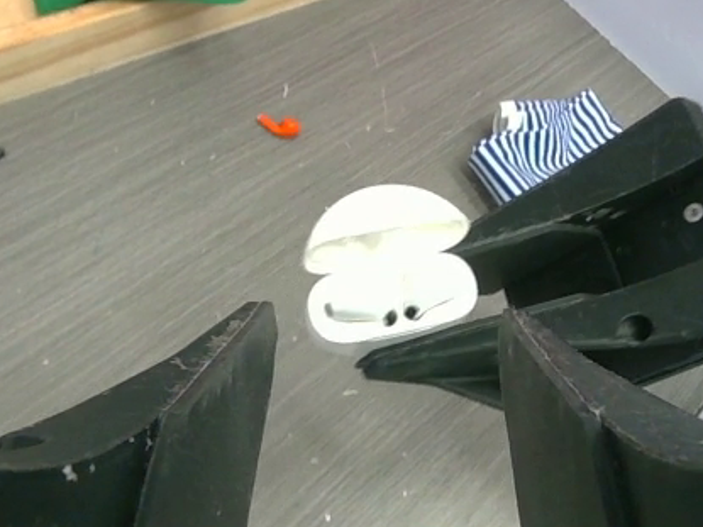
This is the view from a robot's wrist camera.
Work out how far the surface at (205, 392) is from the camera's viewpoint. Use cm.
9.8 centimeters
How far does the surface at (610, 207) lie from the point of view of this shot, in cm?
20.3 centimeters
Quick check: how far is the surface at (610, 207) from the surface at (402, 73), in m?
0.393 meters
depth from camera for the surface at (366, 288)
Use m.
0.181 meters
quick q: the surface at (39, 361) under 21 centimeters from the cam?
no
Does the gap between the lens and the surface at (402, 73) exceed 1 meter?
no
